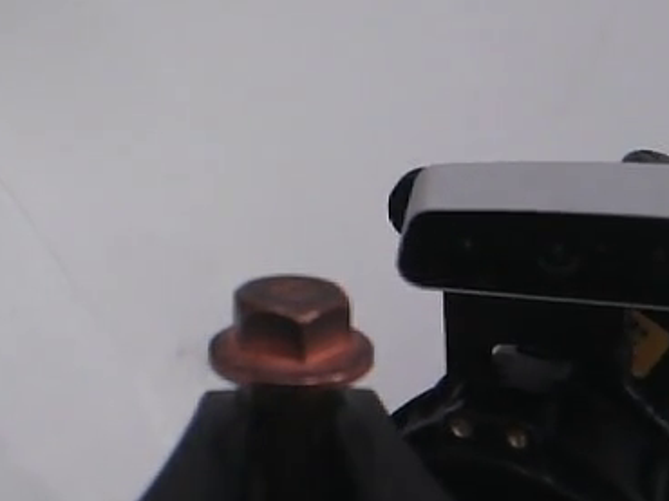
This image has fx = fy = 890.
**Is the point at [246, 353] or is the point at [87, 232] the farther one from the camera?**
The point at [87, 232]

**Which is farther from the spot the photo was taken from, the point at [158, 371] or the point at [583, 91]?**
The point at [158, 371]

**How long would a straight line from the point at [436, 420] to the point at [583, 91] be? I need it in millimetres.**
496 mm

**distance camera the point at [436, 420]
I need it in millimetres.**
219 mm

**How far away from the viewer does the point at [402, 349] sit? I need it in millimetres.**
728 mm

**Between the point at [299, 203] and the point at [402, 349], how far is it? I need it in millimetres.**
145 mm

